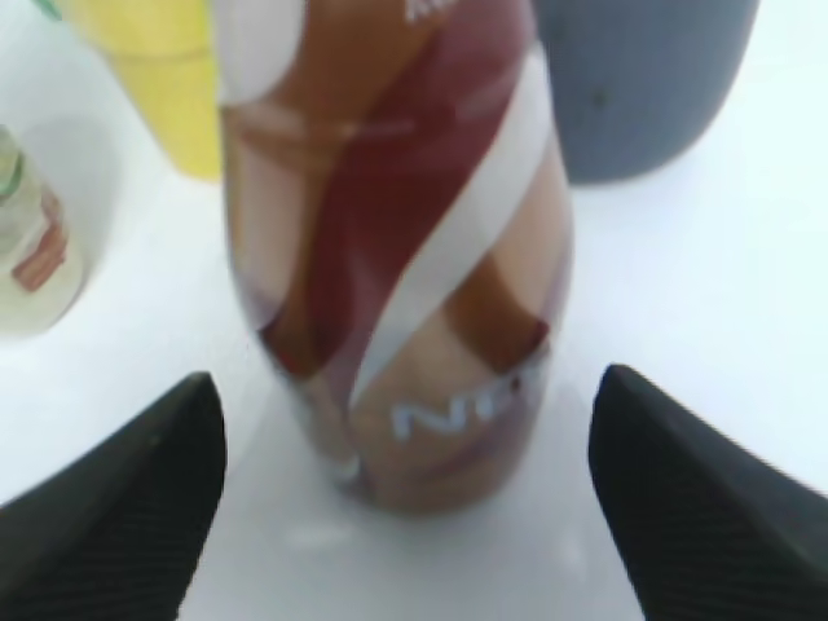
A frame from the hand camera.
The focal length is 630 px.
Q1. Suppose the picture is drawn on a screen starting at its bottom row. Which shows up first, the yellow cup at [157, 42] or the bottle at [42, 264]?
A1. the bottle

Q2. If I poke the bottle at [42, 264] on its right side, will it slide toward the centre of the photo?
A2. no

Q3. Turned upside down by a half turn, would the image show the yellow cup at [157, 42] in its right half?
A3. yes

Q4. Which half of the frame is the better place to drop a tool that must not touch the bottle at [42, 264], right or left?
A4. right

